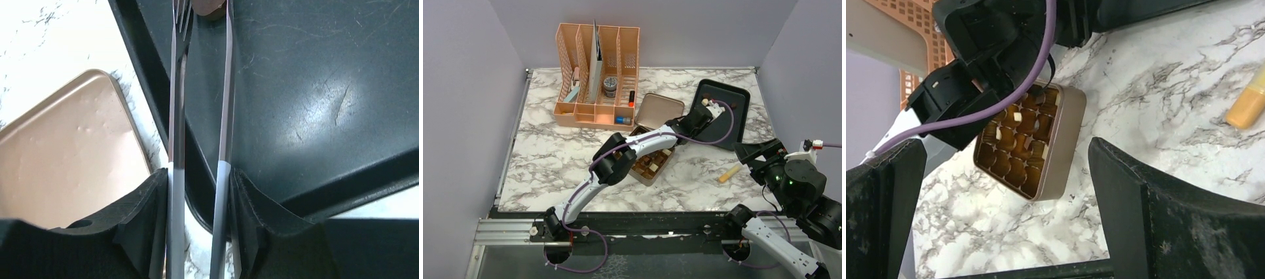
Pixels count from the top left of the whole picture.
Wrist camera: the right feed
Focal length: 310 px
gripper advance to level with the square gold tin at (1035,144) (mm): 200
end effector tip to the yellow stick at (1248,104) distance (mm): 296
TCP lateral offset to the square gold tin at (1035,144) (mm; count right as positive): +36
